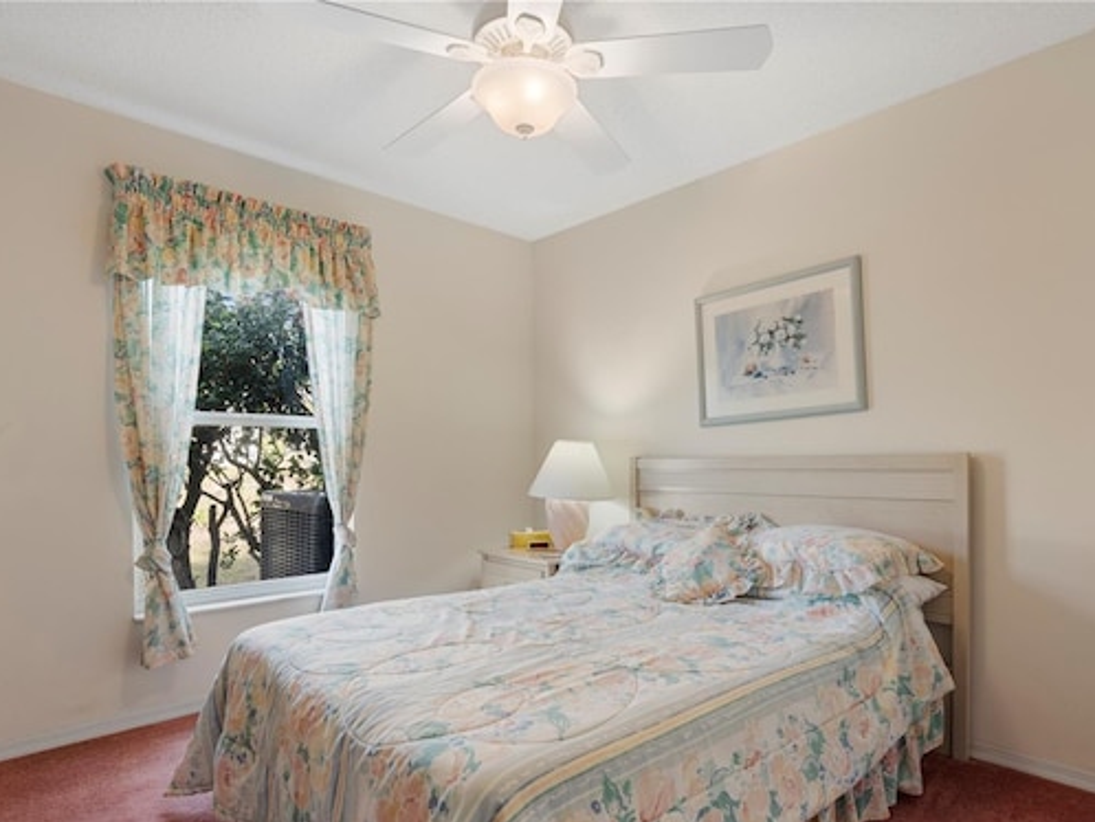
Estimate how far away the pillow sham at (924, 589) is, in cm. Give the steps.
Edge pixels: (901, 586), (948, 587)
Actual size: about 16.3 cm
Apparent size = sqrt((948 - 901)^2 + (587 - 586)^2) = 47 px
Focal length: about 650 px
Depth = focal length * actual size / apparent size = 650 * 16.3 / 47 = 225.4 cm
